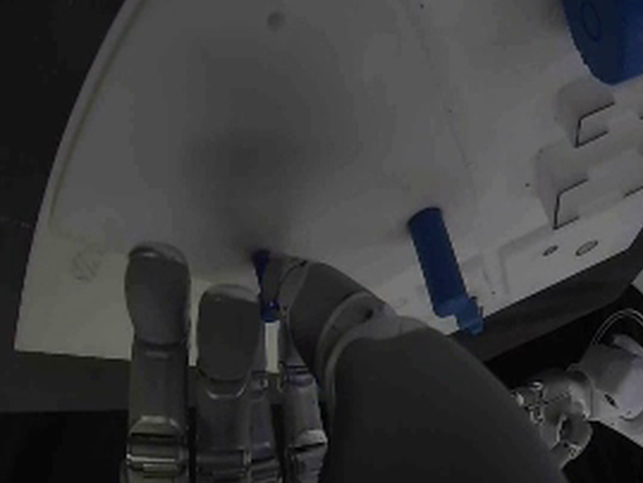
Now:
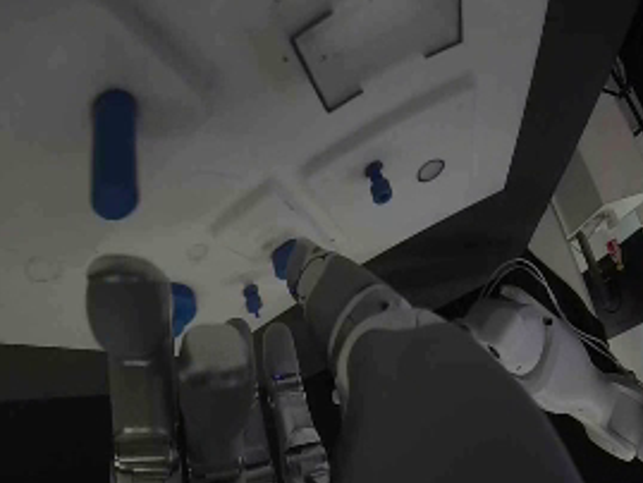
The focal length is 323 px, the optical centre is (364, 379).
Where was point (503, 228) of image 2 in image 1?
[616, 274]
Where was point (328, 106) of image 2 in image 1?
[554, 225]
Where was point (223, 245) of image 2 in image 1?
[422, 300]
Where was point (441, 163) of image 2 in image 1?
[595, 243]
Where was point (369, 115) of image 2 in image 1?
[562, 217]
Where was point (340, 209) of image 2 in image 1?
[513, 274]
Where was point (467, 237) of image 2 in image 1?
[588, 284]
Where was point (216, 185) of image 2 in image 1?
hidden
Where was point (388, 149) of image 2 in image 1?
[565, 237]
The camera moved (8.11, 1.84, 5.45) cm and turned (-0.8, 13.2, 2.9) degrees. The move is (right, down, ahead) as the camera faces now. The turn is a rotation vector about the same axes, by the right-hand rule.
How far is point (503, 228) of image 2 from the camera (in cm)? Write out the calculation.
In image 1: (616, 274)
Lens distortion: too large to triangulate
Depth ~ 39.8 cm
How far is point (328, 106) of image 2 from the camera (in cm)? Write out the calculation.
In image 1: (554, 225)
Lens distortion: too large to triangulate
Depth ~ 12.2 cm
